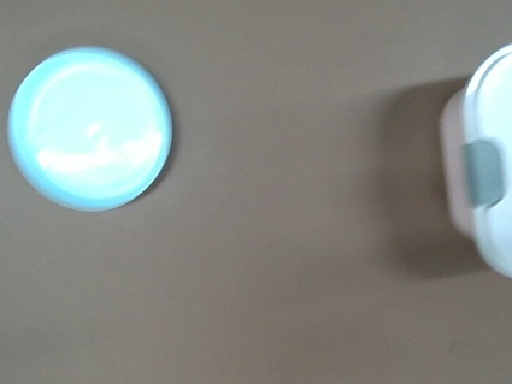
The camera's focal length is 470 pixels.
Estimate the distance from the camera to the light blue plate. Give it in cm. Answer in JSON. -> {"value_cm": 56.4}
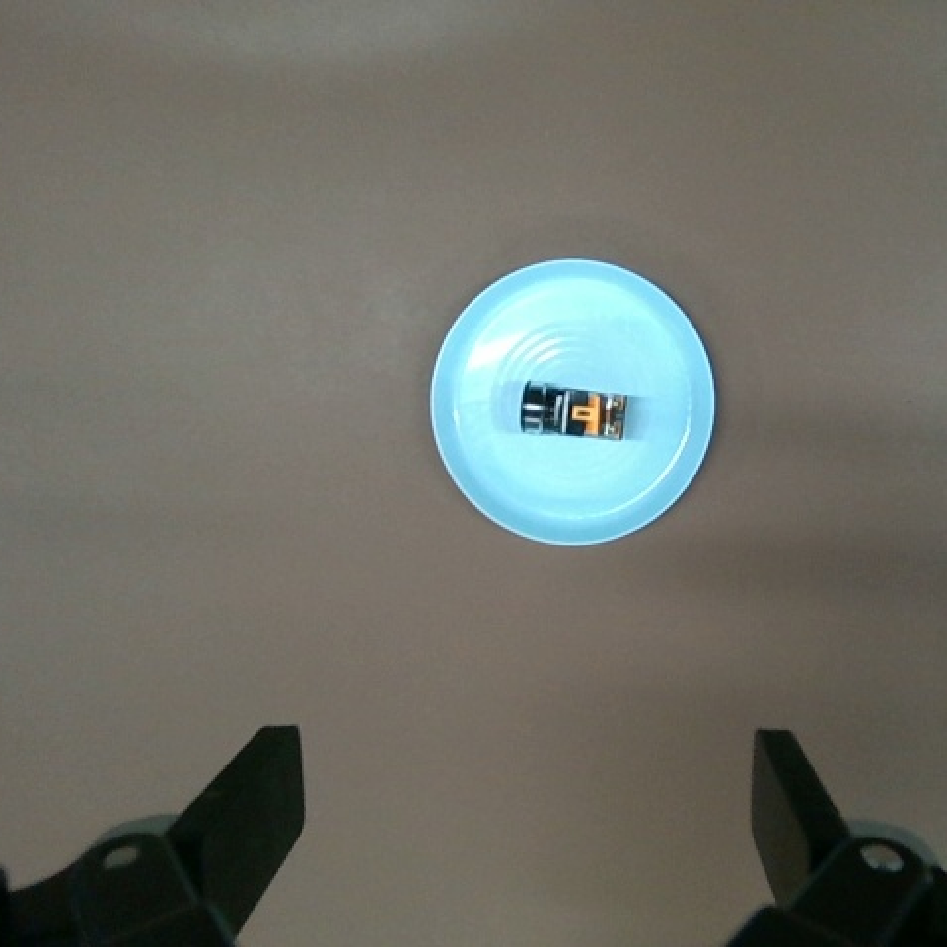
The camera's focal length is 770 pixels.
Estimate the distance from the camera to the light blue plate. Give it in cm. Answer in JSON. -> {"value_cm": 50.4}
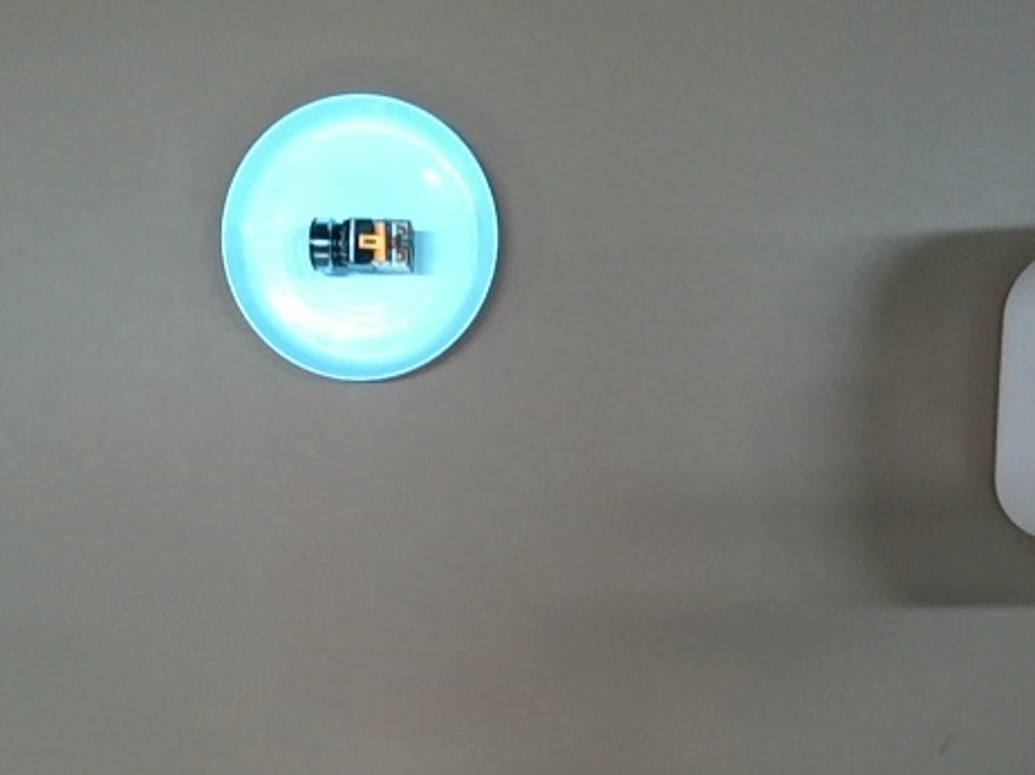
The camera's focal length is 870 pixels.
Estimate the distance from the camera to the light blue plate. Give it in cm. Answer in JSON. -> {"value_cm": 58.1}
